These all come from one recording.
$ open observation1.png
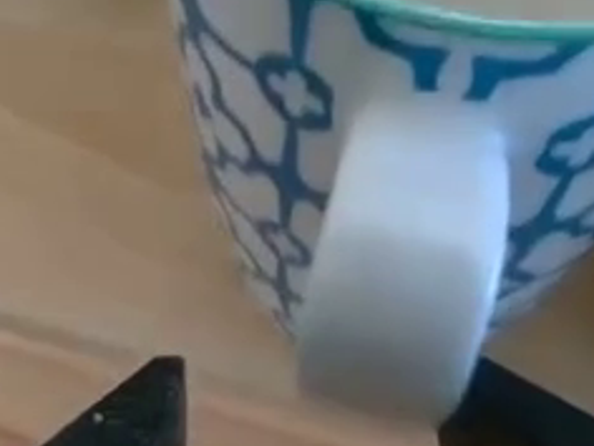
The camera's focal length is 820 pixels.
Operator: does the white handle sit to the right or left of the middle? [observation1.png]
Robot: Right.
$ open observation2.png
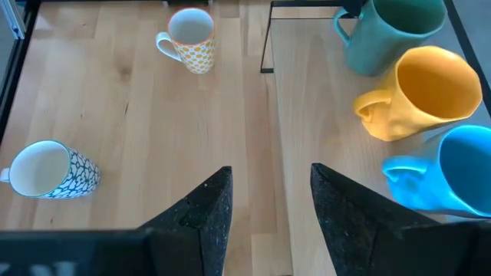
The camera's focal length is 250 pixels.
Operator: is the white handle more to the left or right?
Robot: Left.
